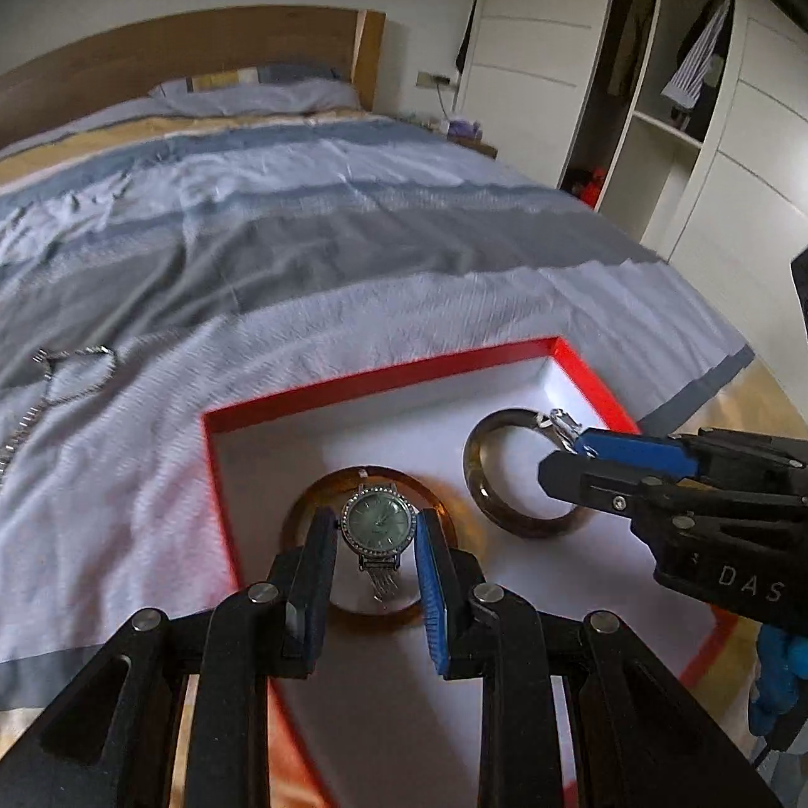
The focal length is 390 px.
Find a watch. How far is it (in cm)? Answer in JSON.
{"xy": [378, 518], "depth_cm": 11.3}
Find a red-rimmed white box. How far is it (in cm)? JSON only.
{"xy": [375, 707], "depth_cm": 12.0}
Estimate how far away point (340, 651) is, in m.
0.134
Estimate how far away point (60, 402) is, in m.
0.181
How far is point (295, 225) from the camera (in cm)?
34.0
